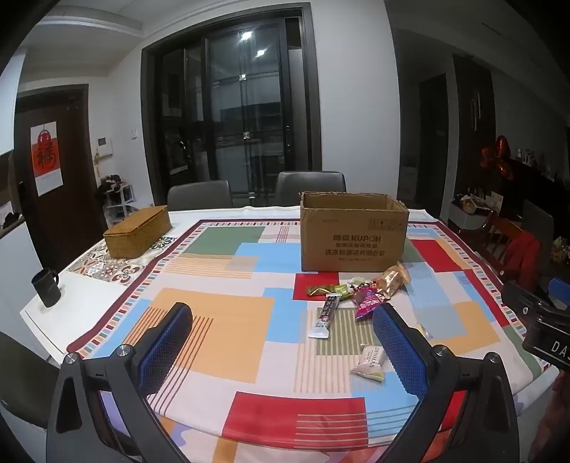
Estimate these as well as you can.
Operator: How far apart are the long dark stick packet at pixel (326,315) and the gold bag at pixel (393,279) in real space, point to point?
Robot: 164mm
Operator: What depth would a depth sensor at the camera report for the pink packet at pixel (368,302)?
Robot: 353mm
Operator: Please report how much more distance separates the camera from the woven lidded basket at pixel (137,231) than from the gold bag at pixel (393,279).
Robot: 196mm
Operator: Which one is deeper in the image, the point at (435,161) or the long dark stick packet at pixel (326,315)?
Robot: The point at (435,161)
